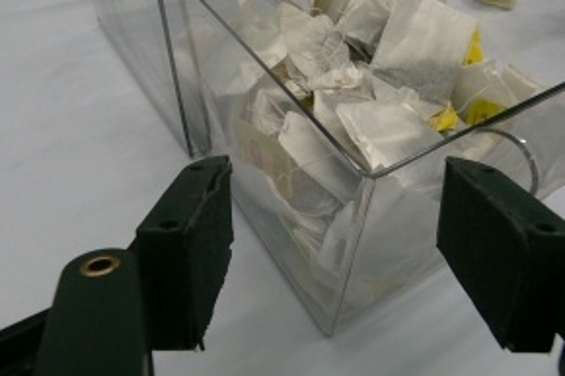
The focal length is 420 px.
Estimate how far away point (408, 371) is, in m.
0.159
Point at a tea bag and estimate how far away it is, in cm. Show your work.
Pixel: (429, 32)
Endpoints: (383, 31), (459, 61)
Size in pixels = sqrt((459 - 383)^2 + (61 - 31)^2) = 82 px
Real size: about 3.8 cm
Distance from the camera = focal length * real size / size in pixels = 420 * 3.8 / 82 = 19.5 cm
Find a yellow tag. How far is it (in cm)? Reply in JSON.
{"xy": [472, 59], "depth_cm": 20.9}
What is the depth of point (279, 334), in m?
0.168
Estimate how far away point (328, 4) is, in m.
0.228
